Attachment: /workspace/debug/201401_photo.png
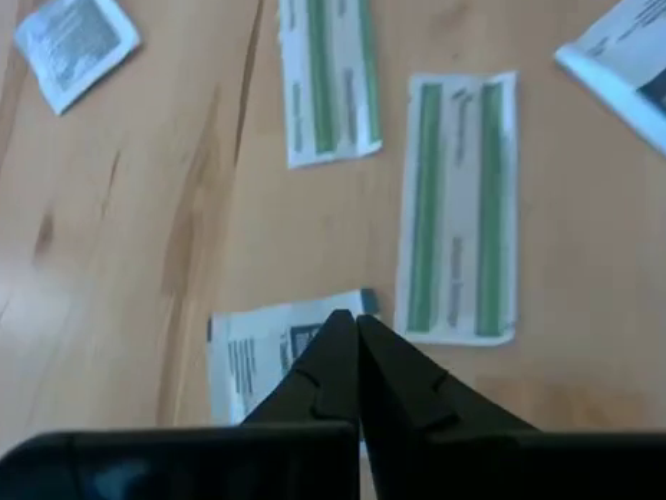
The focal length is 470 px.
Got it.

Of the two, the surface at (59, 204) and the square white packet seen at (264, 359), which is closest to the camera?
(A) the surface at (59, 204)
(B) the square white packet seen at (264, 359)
B
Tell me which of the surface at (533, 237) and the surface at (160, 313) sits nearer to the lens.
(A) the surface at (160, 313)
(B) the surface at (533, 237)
B
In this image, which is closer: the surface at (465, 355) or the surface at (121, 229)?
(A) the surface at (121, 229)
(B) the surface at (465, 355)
B
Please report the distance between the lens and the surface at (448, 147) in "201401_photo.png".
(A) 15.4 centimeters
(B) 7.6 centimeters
A
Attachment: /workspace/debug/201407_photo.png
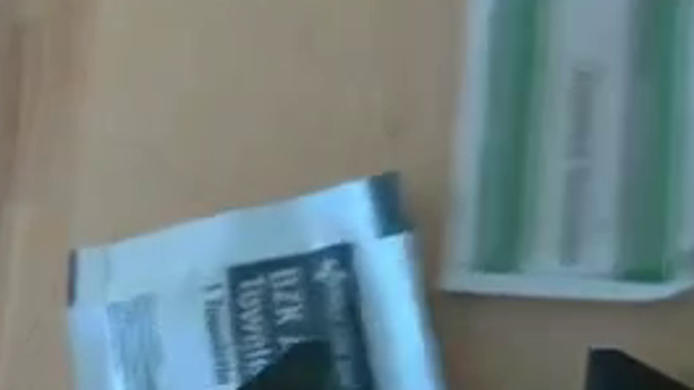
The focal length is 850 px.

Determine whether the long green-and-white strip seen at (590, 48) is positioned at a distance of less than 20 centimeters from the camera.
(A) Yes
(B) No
A
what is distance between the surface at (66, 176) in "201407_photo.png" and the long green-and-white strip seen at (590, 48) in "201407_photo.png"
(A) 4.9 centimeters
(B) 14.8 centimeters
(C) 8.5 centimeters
C
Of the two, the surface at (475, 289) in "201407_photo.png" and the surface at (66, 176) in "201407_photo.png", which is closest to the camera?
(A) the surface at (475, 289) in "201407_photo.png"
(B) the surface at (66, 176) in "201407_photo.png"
A
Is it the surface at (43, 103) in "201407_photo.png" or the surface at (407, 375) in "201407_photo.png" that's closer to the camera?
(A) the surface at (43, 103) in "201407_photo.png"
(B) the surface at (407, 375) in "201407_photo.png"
B
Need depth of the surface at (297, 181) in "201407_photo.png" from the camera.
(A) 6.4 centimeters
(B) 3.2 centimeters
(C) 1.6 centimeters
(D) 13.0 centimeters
D
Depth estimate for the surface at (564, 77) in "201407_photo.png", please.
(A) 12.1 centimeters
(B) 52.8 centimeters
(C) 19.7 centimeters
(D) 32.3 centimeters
A
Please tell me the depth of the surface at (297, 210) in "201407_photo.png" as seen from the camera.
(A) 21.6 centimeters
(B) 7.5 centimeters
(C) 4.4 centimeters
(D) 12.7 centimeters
D
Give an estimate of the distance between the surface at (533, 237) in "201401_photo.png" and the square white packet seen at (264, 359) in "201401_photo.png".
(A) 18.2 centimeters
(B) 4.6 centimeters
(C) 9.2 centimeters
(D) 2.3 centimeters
C
